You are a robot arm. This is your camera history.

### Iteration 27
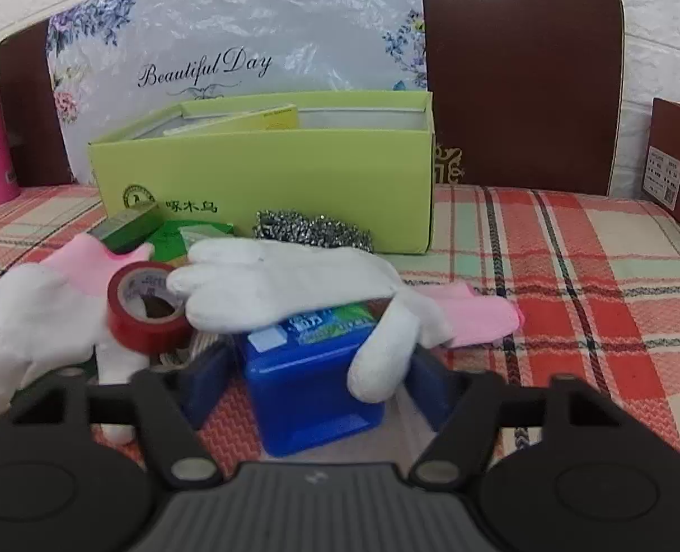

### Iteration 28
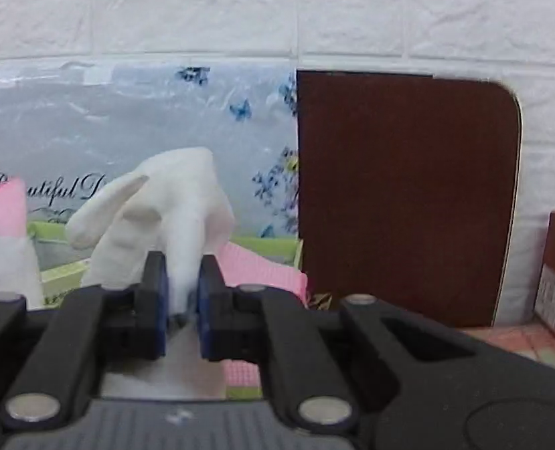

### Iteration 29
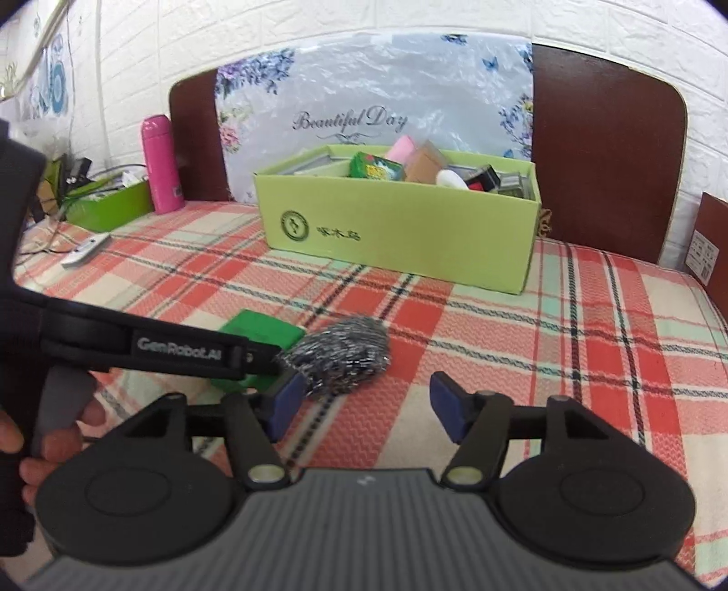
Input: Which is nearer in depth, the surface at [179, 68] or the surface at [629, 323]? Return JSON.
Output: {"result": "surface at [629, 323]"}
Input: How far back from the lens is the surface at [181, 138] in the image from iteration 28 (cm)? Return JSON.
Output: {"result_cm": 43.9}
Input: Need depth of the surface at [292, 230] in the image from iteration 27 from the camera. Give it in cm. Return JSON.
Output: {"result_cm": 25.2}
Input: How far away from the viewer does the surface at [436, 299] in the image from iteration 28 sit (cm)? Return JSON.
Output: {"result_cm": 46.9}
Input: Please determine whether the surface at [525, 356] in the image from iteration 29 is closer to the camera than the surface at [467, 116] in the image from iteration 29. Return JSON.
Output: {"result": true}
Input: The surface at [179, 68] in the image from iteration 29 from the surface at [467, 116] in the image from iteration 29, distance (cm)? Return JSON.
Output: {"result_cm": 56.0}
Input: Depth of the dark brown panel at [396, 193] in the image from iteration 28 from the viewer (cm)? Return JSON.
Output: {"result_cm": 44.3}
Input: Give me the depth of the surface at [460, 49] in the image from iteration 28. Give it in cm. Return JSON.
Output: {"result_cm": 42.4}
